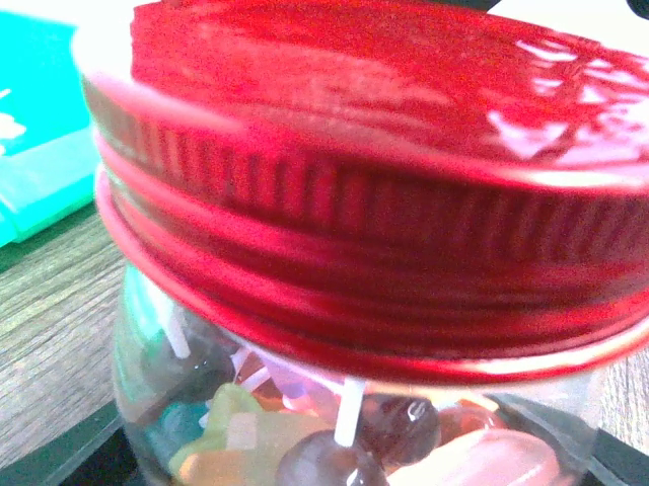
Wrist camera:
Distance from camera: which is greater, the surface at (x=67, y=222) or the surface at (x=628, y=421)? the surface at (x=67, y=222)
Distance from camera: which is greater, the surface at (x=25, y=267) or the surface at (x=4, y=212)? the surface at (x=25, y=267)
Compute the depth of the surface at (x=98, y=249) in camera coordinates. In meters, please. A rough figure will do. 0.20m
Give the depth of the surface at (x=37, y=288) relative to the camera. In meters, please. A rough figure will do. 0.17m
